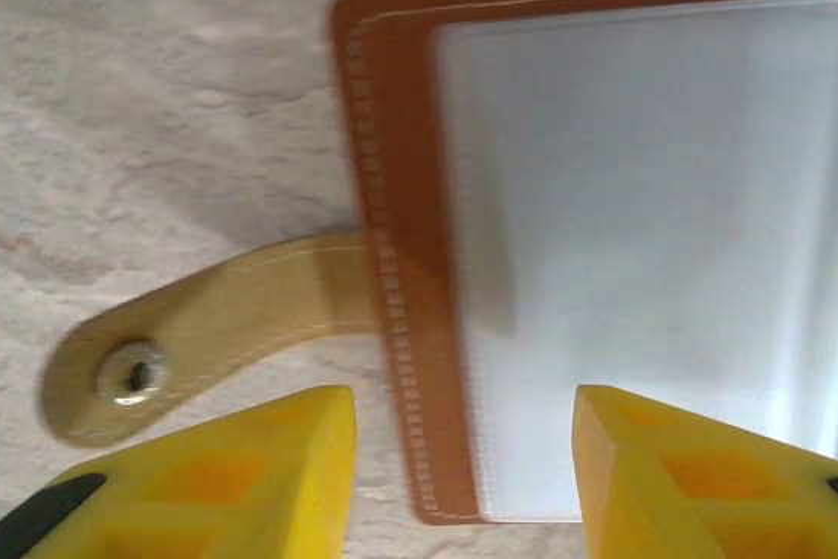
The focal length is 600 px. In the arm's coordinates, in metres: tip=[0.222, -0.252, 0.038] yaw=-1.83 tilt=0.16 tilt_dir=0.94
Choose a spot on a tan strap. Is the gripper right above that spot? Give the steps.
Tan strap: at (220, 330)
Spot straight below the gripper: (476, 357)
Offset right in the image ~ -0.050 m
Offset up in the image ~ -0.001 m
Image right, in the arm's axes = (cos(yaw), sin(yaw)) = (cos(-1.83), sin(-1.83)) = (-0.256, -0.967)
Image up, in the arm's axes = (-sin(yaw), cos(yaw)) = (0.967, -0.256)
Move = offset right * image right + offset up * image up = -0.050 * (-0.256, -0.967) + (-0.001) * (0.967, -0.256) = (0.012, 0.049) m
New position = tip + move = (0.222, -0.252) + (0.012, 0.049) = (0.234, -0.203) m
Length of the move = sqrt(0.012**2 + 0.049**2) = 0.050 m
Lined up (within 0.02 m)? 0.050 >= 0.02, so no
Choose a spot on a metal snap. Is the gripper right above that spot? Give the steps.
Metal snap: at (128, 371)
Spot straight below the gripper: (476, 357)
Offset right in the image ~ -0.072 m
Offset up in the image ~ -0.012 m
Image right, in the arm's axes = (cos(yaw), sin(yaw)) = (cos(-1.83), sin(-1.83)) = (-0.256, -0.967)
Image up, in the arm's axes = (-sin(yaw), cos(yaw)) = (0.967, -0.256)
Move = offset right * image right + offset up * image up = -0.072 * (-0.256, -0.967) + (-0.012) * (0.967, -0.256) = (0.007, 0.073) m
New position = tip + move = (0.222, -0.252) + (0.007, 0.073) = (0.229, -0.179) m
Length of the move = sqrt(0.007**2 + 0.073**2) = 0.073 m
Lined up (within 0.02 m)? 0.073 >= 0.02, so no
